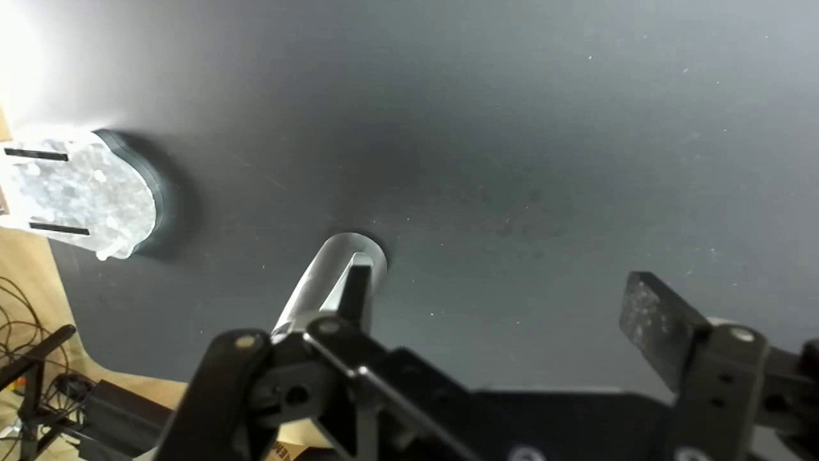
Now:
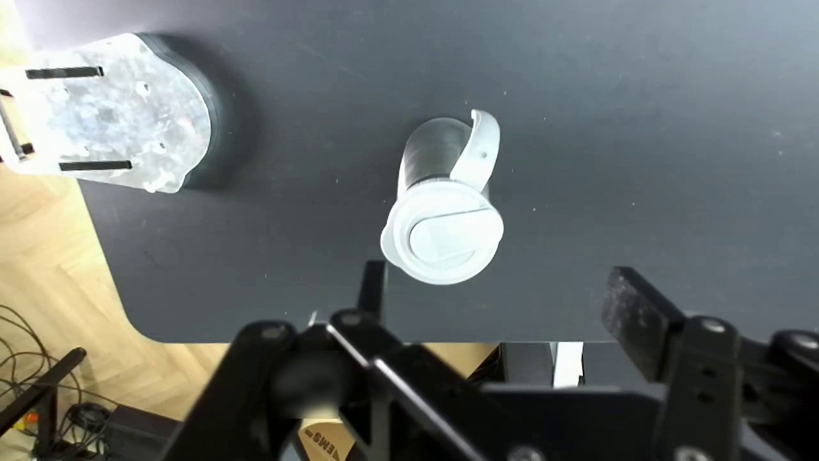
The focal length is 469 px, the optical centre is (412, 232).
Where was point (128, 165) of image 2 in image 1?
[86, 232]
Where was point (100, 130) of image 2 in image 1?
[63, 202]
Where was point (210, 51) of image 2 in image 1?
[160, 150]
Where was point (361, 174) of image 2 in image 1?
[285, 264]
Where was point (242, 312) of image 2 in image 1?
[180, 357]
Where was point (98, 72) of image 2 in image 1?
[64, 157]
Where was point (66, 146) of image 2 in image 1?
[35, 210]
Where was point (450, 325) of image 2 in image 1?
hidden
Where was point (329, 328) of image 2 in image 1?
on the gripper
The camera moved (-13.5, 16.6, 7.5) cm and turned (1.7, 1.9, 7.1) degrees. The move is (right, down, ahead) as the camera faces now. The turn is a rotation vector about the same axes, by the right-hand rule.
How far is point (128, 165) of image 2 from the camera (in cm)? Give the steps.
In image 1: (86, 232)
Lens distortion: small
Corrected for the turn = (86, 232) rotated by (-1.7, -1.9, -7.1) degrees = (65, 288)
Disparity in y = 288 - 165 = 123 px
Pixels from centre = 288 - 232 = 56 px
Depth = (focal length · move down - pixels from centre · move ahead) / disparity = (469 · 16.6 - 56 · 7.5) / 123 = (7785.4 - 420) / 123 = 7365.4 / 123 = 59.9 cm
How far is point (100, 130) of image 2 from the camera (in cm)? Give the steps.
In image 1: (63, 202)
Lens distortion: small
Corrected for the turn = (63, 202) rotated by (-1.7, -1.9, -7.1) degrees = (38, 261)
Disparity in y = 261 - 130 = 131 px
Pixels from centre = 261 - 232 = 29 px
Depth = (focal length · move down - pixels from centre · move ahead) / disparity = (469 · 16.6 - 29 · 7.5) / 131 = (7785.4 - 217.5) / 131 = 7567.9 / 131 = 57.8 cm
